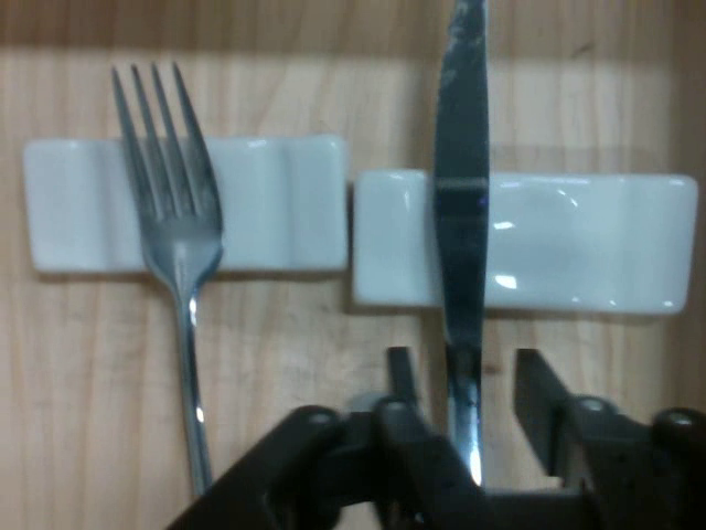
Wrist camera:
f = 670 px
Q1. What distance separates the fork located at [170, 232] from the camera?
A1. 0.223 meters.

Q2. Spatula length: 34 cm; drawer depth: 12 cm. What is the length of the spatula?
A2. The spatula is 34 cm long.

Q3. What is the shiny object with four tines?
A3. It is a fork.

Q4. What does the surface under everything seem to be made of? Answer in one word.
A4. Wood

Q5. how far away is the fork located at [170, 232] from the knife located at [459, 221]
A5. 0.096 meters.

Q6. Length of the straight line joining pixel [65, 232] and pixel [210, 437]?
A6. 0.087 meters.

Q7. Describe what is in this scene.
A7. A metal fork and a metal knife rest across two white, glossy rectangular pieces on a pale wooden surface. The fork is on the left and the knife is on the right. Dark gripper parts are visible along the bottom edge.

